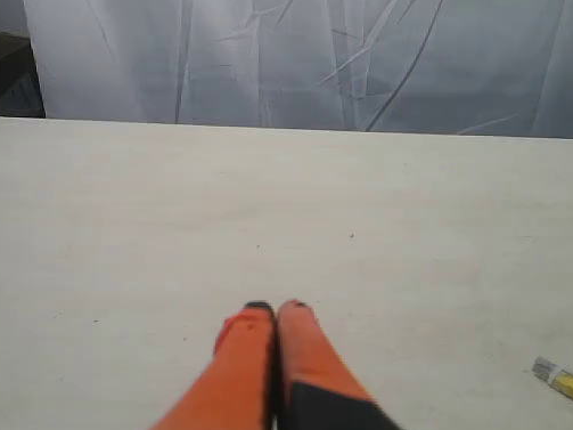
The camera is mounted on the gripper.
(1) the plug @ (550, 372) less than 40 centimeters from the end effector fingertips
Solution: yes
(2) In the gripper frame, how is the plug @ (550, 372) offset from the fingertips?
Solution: right by 17.4 centimeters / down by 16.0 centimeters / forward by 19.5 centimeters
